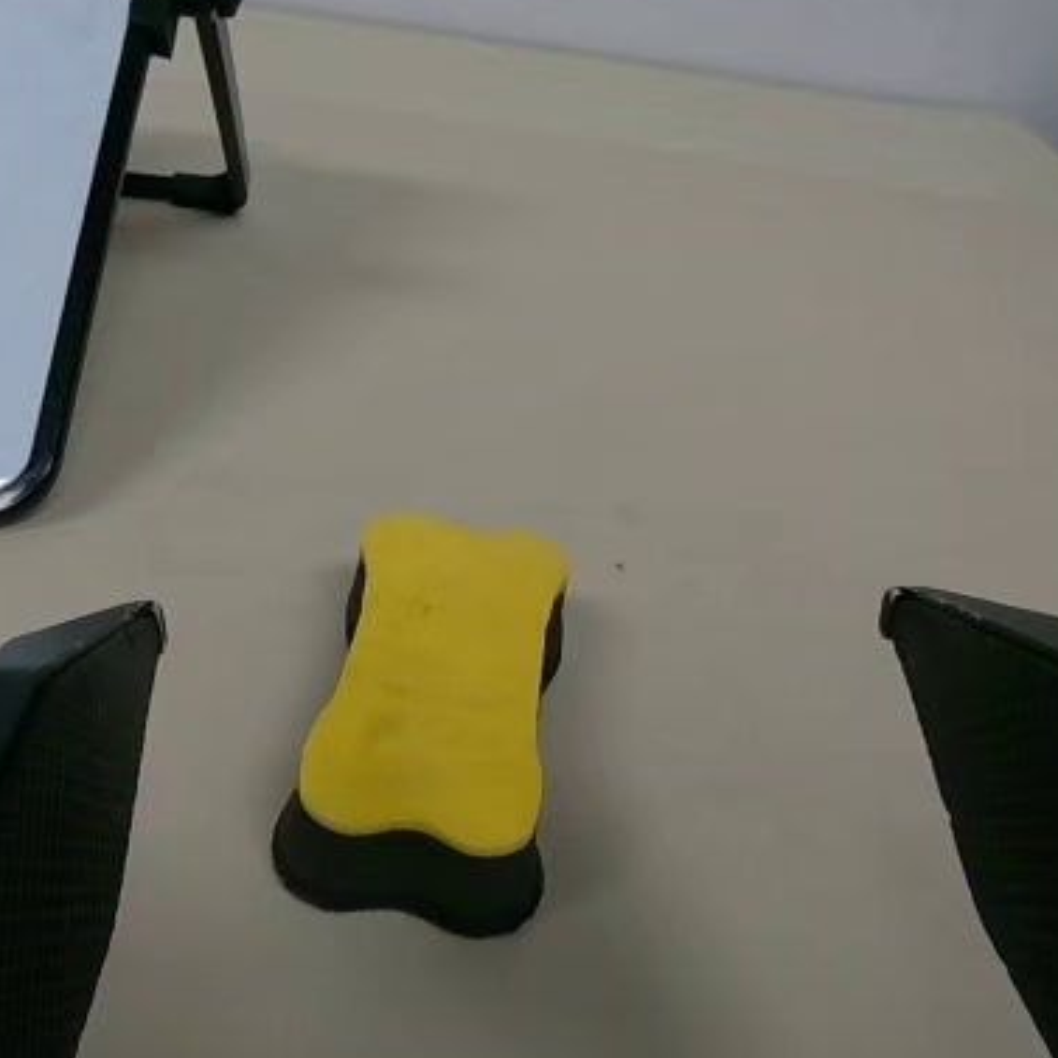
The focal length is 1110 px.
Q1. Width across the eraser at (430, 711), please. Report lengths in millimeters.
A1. Approx. 34 millimeters.

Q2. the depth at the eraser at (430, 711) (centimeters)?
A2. Approx. 17.6 centimeters.

